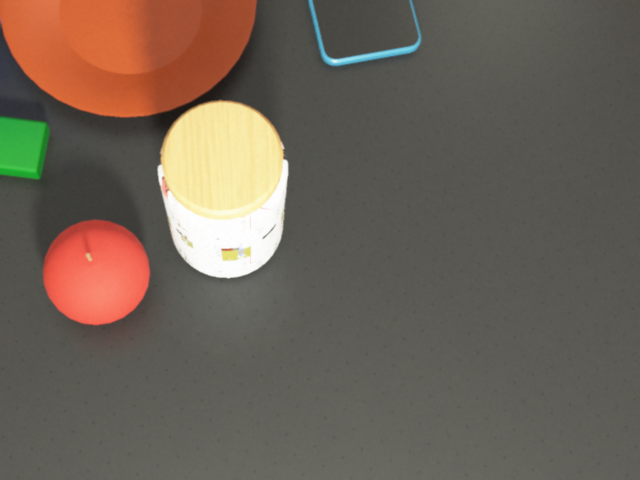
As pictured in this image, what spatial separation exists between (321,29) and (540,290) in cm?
24.6

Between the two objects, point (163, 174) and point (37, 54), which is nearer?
point (163, 174)

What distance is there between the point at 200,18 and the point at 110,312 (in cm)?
23.9

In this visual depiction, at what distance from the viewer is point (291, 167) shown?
2.691 ft

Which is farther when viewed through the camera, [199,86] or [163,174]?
[199,86]

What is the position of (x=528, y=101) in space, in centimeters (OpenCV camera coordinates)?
(15.3, -10.2, 84.5)

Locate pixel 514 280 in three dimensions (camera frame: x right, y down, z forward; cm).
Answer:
(13.6, 2.8, 80.6)

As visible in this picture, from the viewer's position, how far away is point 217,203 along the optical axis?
2.176 ft

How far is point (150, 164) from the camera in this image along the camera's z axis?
815 millimetres

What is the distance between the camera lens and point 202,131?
26.59 inches

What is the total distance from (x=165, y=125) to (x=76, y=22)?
4.03 inches

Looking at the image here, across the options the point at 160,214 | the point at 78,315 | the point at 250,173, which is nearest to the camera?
the point at 250,173

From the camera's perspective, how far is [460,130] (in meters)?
0.836

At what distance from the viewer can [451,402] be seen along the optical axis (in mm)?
779

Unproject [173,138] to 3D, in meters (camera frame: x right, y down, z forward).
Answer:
(-0.086, -0.059, 0.673)

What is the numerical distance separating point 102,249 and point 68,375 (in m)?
0.098

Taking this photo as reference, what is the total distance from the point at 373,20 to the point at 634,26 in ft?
0.652

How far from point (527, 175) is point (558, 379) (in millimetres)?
148

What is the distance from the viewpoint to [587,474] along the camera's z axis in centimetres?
77.1

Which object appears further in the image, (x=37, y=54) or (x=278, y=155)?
(x=37, y=54)

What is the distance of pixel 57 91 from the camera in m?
0.806

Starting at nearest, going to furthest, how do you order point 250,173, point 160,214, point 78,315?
point 250,173 → point 78,315 → point 160,214

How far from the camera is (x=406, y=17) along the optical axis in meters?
0.850
